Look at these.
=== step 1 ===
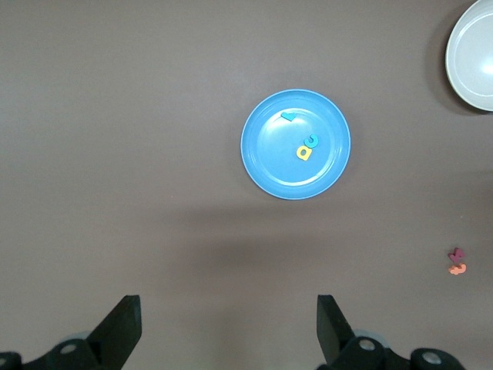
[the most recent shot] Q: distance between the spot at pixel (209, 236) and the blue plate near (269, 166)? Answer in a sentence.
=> The straight-line distance between the spot at pixel (209, 236) and the blue plate near (269, 166) is 0.179 m.
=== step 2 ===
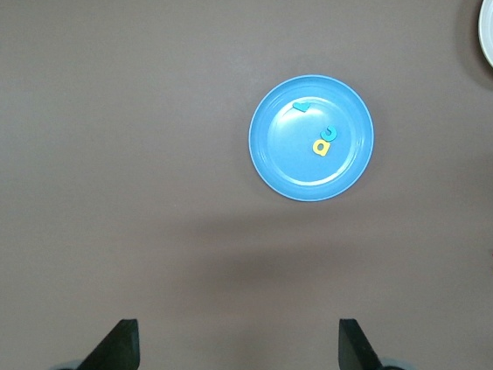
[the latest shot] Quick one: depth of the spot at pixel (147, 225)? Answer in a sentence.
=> The spot at pixel (147, 225) appears at a camera distance of 0.591 m.
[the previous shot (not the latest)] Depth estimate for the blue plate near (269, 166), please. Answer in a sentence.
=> Along the camera's viewing axis, the blue plate near (269, 166) is 0.558 m out.
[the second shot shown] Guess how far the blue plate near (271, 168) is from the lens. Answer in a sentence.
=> In camera coordinates, the blue plate near (271, 168) has a depth of 0.554 m.
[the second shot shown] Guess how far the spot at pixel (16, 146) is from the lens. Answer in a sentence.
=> From where the picture was taken, the spot at pixel (16, 146) is about 0.586 m away.
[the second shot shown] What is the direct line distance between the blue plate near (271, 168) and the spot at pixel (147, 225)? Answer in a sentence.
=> The spot at pixel (147, 225) lies at a distance from the blue plate near (271, 168) of about 0.238 m.
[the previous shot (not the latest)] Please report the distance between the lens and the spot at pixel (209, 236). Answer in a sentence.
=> The z-distance from the camera to the spot at pixel (209, 236) is 0.587 m.
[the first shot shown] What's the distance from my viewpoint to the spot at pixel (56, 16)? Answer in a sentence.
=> Measured from the camera, the spot at pixel (56, 16) is 0.525 m away.
